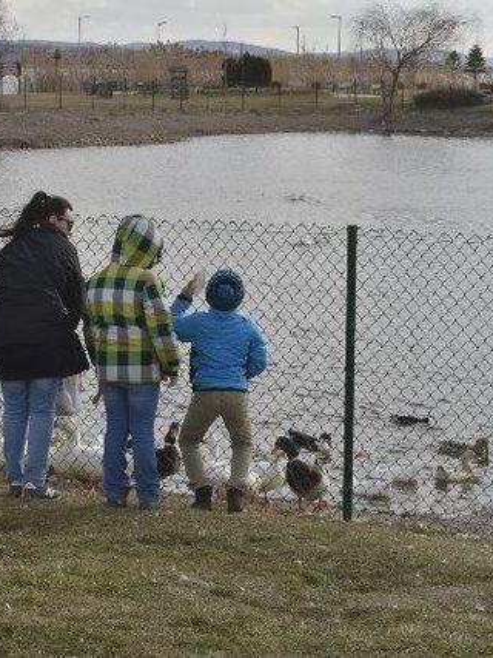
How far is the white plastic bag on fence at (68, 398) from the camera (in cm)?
781.6
